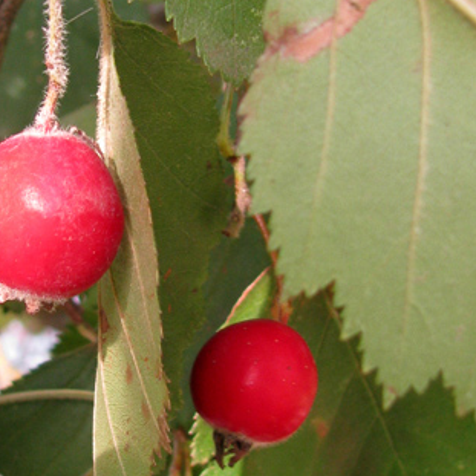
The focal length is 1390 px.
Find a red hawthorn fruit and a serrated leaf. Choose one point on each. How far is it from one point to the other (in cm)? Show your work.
Red hawthorn fruit: at (43, 216), depth ≈ 14.9 cm
Serrated leaf: at (126, 342), depth ≈ 15.6 cm
Gap in the image plane ≈ 1.7 cm
Depth gap = 15.6 − 14.9 = 0.7 cm
Distance = √(gap in the image plane² + depth gap²) = √(1.7² + 0.7²) = 1.8 cm
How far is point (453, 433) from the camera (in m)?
0.215
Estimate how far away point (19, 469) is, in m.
0.250
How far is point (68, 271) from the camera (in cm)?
15.1
